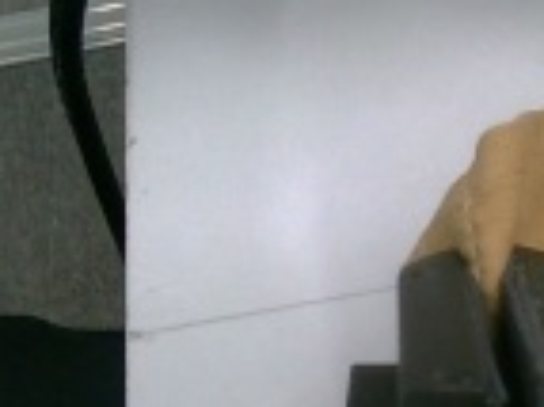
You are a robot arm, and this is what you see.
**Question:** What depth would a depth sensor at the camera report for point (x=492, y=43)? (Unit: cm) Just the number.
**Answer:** 19.8

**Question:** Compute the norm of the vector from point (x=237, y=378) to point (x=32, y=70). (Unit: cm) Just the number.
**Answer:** 105.0

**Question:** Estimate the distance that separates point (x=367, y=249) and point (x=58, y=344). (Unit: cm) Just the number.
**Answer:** 17.9

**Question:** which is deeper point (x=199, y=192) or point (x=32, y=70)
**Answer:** point (x=32, y=70)

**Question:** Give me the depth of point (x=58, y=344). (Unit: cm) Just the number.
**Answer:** 31.7

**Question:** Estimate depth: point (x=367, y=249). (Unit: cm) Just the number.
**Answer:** 17.2

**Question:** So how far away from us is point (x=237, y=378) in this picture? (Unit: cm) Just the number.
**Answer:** 16.2

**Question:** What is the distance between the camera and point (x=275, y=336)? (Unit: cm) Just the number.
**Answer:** 16.5

